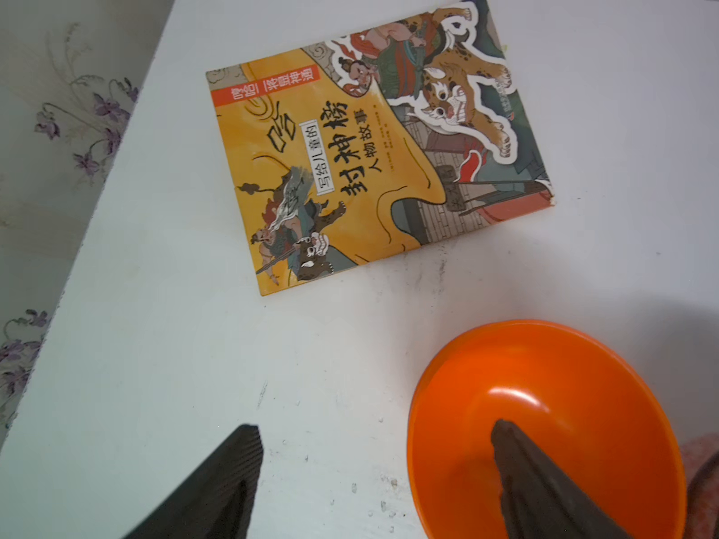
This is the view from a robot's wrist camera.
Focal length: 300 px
<question>I'd like the distance from the camera to the spot at 148,461. Tell me briefly.</question>
<answer>The camera sees the spot at 148,461 at a depth of 231 mm.</answer>
<question>I'd like the distance from the camera to the spot at 685,401. Tell me briefly.</question>
<answer>The camera sees the spot at 685,401 at a depth of 186 mm.</answer>
<question>I'd like the distance from the camera to the spot at 68,92. Tell me briefly.</question>
<answer>The camera sees the spot at 68,92 at a depth of 285 mm.</answer>
<question>I'd like the distance from the camera to the spot at 279,365. Tell me briefly.</question>
<answer>The camera sees the spot at 279,365 at a depth of 229 mm.</answer>
<question>I'd like the distance from the camera to the spot at 522,33. Tell me briefly.</question>
<answer>The camera sees the spot at 522,33 at a depth of 245 mm.</answer>
